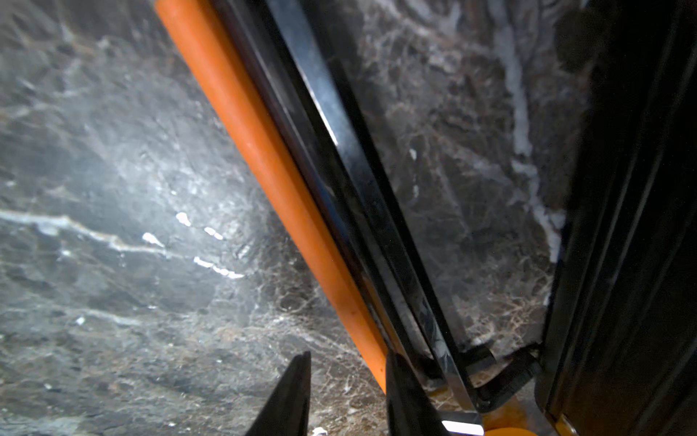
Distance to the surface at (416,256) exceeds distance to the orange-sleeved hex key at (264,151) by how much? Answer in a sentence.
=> Relative to the camera, the surface at (416,256) is deeper than the orange-sleeved hex key at (264,151) by 2.9 cm.
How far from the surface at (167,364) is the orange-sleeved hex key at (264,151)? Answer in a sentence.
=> The segment joining the orange-sleeved hex key at (264,151) and the surface at (167,364) has a length of 10.1 cm.
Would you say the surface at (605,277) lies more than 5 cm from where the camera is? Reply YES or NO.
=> YES
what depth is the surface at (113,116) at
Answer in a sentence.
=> Measured from the camera, the surface at (113,116) is 6.2 cm away.
